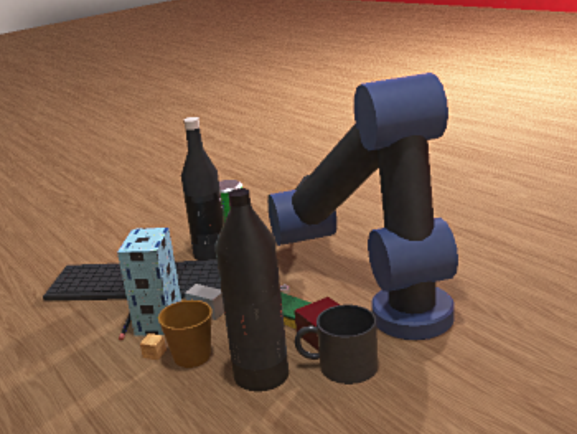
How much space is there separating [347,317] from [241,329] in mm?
188

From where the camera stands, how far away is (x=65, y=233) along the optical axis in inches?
65.44

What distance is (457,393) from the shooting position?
1.031m

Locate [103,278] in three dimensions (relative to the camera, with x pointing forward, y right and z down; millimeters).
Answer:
(1402, -378, 125)

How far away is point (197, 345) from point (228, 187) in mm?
483

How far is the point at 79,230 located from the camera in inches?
65.84

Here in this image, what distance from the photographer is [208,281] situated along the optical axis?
135.4 cm

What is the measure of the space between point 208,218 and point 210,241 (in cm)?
5.2

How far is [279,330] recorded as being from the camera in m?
1.043

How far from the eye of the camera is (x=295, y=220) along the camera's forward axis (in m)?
1.325

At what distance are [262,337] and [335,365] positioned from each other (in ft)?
0.399

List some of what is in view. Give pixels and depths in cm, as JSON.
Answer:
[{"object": "bottle", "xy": [251, 297], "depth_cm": 99.6}, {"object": "mug", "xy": [343, 352], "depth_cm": 104.3}, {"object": "box", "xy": [149, 278], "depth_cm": 117.5}, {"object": "cup", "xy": [190, 340], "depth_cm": 110.0}]

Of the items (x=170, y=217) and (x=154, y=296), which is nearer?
(x=154, y=296)

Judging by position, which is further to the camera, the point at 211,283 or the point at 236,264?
the point at 211,283

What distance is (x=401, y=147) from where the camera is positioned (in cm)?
107.7

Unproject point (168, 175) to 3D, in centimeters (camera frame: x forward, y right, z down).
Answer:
(196.5, -33.9, -11.6)

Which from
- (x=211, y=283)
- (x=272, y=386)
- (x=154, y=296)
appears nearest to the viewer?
(x=272, y=386)

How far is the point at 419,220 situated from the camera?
1108 millimetres
